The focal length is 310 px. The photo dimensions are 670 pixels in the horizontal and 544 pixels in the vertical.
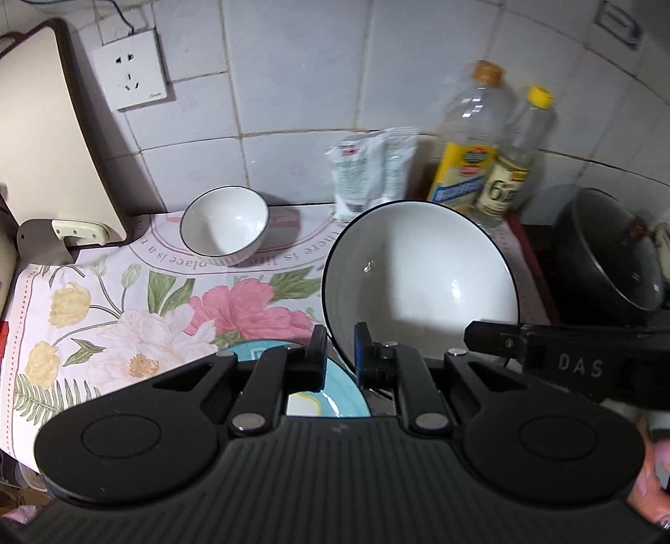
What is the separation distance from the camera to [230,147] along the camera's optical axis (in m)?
0.377

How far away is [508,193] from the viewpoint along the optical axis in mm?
407

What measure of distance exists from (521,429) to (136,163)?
0.485 meters

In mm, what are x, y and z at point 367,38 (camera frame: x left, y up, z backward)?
(-31, 237, -274)

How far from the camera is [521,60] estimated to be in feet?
0.939

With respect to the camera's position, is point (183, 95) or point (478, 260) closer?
point (478, 260)

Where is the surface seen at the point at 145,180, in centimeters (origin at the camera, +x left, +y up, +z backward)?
(28.8, 11.8, -39.6)

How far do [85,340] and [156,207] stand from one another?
240 millimetres

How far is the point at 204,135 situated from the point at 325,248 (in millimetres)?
225

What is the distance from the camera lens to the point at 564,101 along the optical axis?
0.331 m

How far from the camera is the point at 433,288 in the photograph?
196 millimetres

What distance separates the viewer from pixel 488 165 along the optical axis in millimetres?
371

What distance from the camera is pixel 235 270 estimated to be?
40.4cm

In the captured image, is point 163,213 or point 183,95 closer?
point 183,95

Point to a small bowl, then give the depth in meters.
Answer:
(223,221), 0.423 meters

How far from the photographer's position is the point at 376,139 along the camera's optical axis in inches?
14.35

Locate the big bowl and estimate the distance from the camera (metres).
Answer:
[423,275], 0.197 metres

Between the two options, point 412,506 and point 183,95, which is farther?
point 183,95

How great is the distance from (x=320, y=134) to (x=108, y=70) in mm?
288

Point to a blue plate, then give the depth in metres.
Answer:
(330, 397), 0.300 metres
